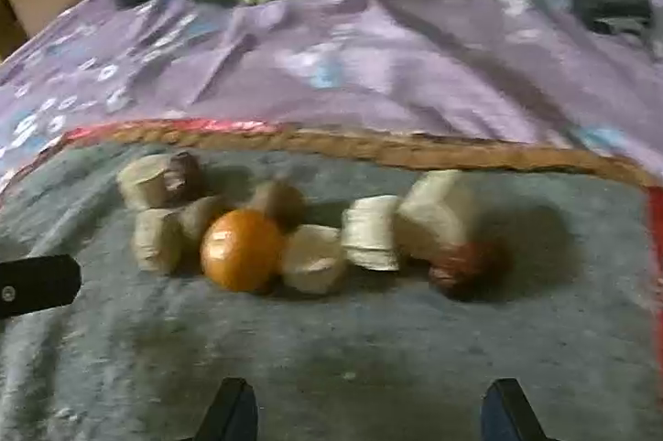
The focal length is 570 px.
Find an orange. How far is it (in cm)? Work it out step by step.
Position in the image: (241, 247)
Endpoints: (223, 286), (260, 213)
Apparent size = √((260 - 223)² + (286 - 213)²) = 82 px
Actual size ≈ 3.3 cm
Distance = focal length · actual size / apparent size = 570 · 3.3 / 82 = 22.9 cm
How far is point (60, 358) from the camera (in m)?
0.23
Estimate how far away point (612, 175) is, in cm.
21.9
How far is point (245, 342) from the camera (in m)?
0.21
